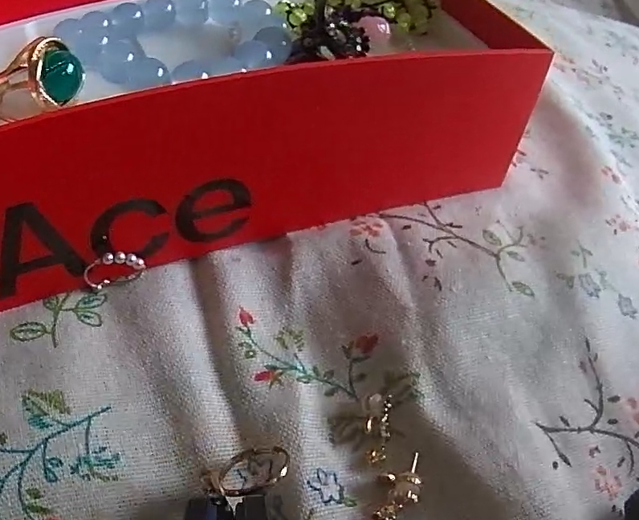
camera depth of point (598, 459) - 5 in.
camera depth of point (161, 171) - 5 in.
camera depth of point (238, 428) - 5 in.
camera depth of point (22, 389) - 5 in.
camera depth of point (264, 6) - 7 in.
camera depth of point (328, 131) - 6 in.
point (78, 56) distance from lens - 6 in.
